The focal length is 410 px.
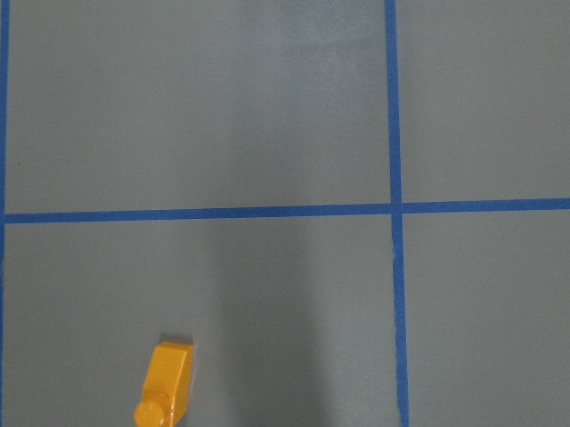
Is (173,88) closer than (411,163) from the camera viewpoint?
No

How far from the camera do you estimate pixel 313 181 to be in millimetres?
391

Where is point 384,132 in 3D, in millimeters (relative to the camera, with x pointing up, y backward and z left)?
(75, -385, -92)

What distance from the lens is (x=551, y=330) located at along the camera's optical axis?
1.190 feet

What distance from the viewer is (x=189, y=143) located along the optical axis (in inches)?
15.95

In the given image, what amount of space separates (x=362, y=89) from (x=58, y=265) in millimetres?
348

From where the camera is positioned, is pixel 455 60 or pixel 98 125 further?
pixel 98 125

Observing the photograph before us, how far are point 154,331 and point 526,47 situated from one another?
43.9 cm

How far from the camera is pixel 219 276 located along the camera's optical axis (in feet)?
1.306

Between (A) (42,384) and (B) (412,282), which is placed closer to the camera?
(B) (412,282)

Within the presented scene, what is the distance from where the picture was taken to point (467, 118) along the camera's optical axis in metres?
0.377

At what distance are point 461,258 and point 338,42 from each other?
0.761 ft

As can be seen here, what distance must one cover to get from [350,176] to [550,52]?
211 millimetres

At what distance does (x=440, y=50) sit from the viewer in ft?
1.251

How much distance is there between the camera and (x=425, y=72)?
382 mm

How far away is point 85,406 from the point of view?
1.339 ft

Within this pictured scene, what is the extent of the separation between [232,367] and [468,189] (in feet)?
0.905

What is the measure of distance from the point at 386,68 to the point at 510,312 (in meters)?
0.249

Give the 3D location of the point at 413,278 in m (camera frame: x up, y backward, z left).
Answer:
(-0.061, -0.377, -0.117)

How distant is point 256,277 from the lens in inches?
15.50

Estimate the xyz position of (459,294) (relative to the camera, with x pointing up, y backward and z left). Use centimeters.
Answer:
(-7.5, -37.2, -15.6)
